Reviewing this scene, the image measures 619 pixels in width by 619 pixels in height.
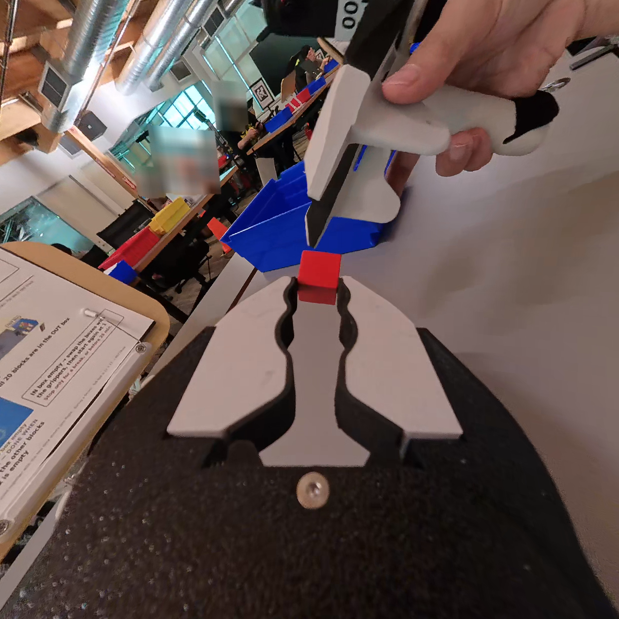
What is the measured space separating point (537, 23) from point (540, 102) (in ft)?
0.12

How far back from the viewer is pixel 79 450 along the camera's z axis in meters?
0.31

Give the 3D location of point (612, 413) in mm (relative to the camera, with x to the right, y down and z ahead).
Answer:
(170, 58, 151)

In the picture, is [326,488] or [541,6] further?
[541,6]

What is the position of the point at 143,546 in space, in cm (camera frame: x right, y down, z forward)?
(-2.6, 3.7, 4.4)

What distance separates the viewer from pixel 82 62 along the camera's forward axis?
3.69 m

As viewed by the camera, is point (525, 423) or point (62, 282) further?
point (62, 282)

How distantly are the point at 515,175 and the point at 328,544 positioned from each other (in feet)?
1.36

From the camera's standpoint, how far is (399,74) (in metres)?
0.12

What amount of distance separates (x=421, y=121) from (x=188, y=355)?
14.2cm

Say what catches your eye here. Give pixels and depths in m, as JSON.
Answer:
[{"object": "red block", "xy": [319, 276], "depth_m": 0.135}, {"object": "grey table", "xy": [518, 294], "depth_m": 0.224}, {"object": "blue box", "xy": [271, 231], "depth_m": 0.434}, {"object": "board", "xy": [60, 347], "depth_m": 0.342}]

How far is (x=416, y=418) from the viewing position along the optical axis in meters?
0.07

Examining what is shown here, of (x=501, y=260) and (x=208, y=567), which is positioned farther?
(x=501, y=260)

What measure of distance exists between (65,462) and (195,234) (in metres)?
1.89

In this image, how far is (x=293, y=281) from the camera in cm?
12.0

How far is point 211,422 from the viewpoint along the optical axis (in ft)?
0.21

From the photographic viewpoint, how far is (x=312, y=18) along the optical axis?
0.18 meters

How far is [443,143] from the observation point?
0.12 metres
